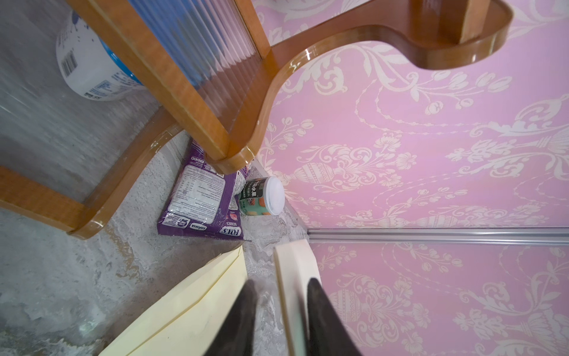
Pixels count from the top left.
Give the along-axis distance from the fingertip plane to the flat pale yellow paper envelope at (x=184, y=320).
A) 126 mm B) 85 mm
B
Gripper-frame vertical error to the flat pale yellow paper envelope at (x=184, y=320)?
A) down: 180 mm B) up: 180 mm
A
